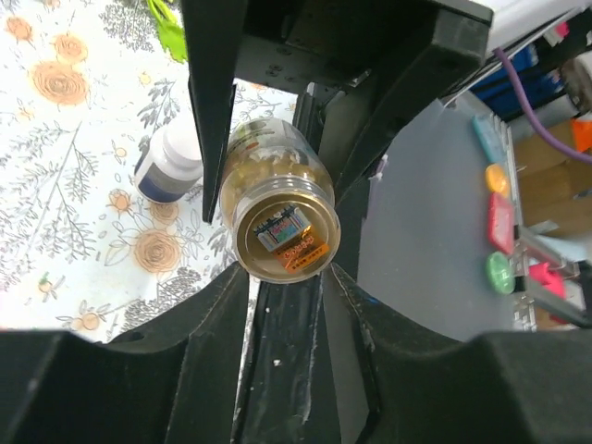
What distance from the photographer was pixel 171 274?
32.7cm

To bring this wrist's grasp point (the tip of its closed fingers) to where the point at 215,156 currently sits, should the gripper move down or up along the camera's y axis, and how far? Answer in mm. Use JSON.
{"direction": "up", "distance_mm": 48}

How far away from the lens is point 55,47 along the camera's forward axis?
1.067 ft

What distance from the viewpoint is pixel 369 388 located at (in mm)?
66

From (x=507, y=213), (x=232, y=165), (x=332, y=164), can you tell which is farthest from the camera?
(x=507, y=213)

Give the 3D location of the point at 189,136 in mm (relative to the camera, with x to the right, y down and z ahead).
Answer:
(-76, -68, 276)

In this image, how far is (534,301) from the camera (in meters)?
0.70

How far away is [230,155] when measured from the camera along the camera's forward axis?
0.16 m

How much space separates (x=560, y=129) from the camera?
2012 mm

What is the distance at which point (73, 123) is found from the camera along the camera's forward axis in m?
0.32

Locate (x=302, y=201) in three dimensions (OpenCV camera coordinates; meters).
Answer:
(0.005, -0.008, 0.126)

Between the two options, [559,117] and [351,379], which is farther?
[559,117]

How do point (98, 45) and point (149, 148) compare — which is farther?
point (98, 45)

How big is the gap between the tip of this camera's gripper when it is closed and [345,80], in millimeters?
100

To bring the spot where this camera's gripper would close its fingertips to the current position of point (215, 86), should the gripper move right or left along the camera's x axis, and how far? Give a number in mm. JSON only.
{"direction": "left", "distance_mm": 26}

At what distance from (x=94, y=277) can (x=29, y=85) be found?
173mm

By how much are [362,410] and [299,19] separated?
129 mm

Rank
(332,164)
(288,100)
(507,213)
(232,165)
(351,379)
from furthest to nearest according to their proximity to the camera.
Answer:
(507,213) → (288,100) → (332,164) → (232,165) → (351,379)

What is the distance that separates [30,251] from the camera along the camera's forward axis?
0.893 feet

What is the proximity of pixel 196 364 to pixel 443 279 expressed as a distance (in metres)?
0.56

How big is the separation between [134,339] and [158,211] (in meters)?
0.28

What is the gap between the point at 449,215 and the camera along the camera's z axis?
2.025 feet

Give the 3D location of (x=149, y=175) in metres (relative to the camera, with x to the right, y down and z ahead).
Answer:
(-0.115, -0.041, 0.300)

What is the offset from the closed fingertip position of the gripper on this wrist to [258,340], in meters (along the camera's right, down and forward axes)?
(-0.029, 0.096, 0.209)

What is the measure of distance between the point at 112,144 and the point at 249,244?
26.1 centimetres

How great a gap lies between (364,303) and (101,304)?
260mm

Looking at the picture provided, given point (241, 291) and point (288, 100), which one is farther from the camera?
point (288, 100)
